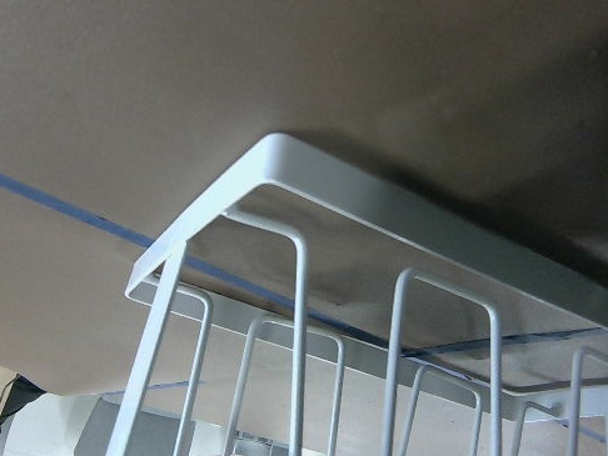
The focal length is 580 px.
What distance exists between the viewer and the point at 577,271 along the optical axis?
0.184 metres

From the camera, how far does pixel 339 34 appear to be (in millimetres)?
113

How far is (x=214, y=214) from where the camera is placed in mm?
160

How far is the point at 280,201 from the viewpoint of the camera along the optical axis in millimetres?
176

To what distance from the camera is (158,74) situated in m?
0.133

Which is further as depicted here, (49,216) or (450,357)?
(450,357)

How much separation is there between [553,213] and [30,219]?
18.2 centimetres

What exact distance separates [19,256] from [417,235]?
0.617ft

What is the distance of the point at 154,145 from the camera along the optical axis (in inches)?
6.30

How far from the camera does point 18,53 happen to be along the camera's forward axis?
13.4 centimetres

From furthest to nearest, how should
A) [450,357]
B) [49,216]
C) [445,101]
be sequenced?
[450,357], [49,216], [445,101]

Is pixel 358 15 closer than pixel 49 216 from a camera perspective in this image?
Yes

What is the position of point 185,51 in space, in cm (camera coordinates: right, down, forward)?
(-2.5, -3.8, 12.4)

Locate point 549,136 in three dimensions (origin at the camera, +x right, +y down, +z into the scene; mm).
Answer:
(55, -20, 129)

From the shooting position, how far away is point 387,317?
0.255m

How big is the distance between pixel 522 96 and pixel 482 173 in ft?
0.098

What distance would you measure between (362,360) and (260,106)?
180mm

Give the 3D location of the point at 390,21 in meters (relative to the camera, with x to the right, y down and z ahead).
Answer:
(0.016, -0.039, 0.108)

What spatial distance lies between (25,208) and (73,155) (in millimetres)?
53

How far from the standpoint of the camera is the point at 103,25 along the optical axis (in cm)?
12.2

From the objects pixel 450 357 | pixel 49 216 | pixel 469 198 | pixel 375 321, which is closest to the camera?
pixel 469 198

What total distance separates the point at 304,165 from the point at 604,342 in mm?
165
